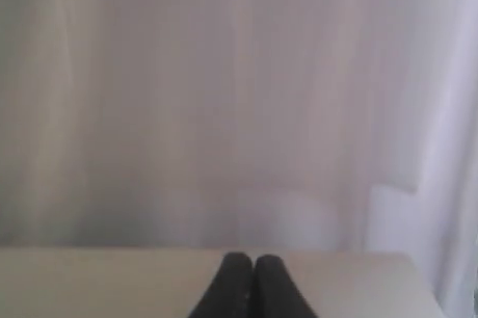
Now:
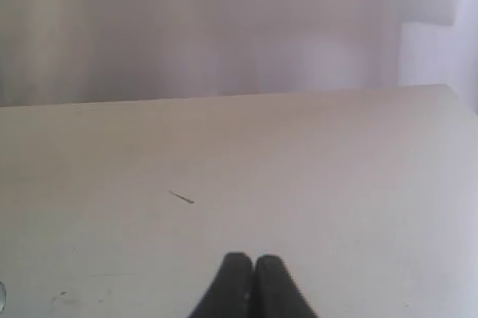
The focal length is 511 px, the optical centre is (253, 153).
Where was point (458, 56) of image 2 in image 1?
[421, 219]
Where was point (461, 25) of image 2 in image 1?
[424, 193]
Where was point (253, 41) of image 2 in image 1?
[237, 192]
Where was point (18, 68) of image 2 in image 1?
[15, 202]
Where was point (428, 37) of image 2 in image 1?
[394, 201]
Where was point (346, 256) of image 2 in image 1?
out of view
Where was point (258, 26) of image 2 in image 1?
[242, 181]
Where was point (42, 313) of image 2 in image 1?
out of view
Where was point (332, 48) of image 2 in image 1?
[308, 203]
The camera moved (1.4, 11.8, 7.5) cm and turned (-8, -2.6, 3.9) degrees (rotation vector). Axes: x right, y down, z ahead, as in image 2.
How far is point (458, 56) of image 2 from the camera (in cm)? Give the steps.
Match in image 1: (421, 219)
Lens distortion: small
With the camera's turn undone = (421, 219) rotated by (8, 2.6, -3.9) degrees = (448, 135)
Shift in y = 135 - 56 = 79 px
Pixels from centre = 135 - 153 = -18 px
Depth = (focal length × move down - pixels from centre × move ahead) / shift = (511 × 11.8 - (-18) × 7.5) / 79 = (6029.8 - (-135)) / 79 = 6164.8 / 79 = 78.0 cm
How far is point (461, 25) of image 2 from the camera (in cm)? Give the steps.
Match in image 1: (424, 193)
Lens distortion: small
With the camera's turn undone = (424, 193) rotated by (8, 2.6, -3.9) degrees = (450, 109)
Shift in y = 109 - 25 = 84 px
Pixels from centre = 109 - 153 = -44 px
Depth = (focal length × move down - pixels from centre × move ahead) / shift = (511 × 11.8 - (-44) × 7.5) / 84 = (6029.8 - (-330)) / 84 = 6359.8 / 84 = 75.7 cm
